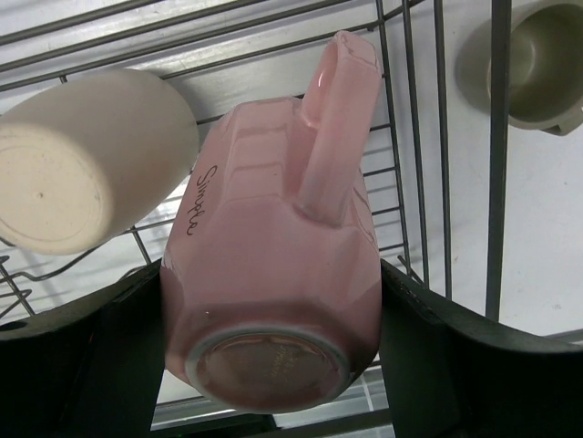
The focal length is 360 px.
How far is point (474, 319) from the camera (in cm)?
8.4
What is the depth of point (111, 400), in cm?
9.1
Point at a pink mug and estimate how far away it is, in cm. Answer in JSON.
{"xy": [270, 273], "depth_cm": 9.3}
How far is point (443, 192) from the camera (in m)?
0.258
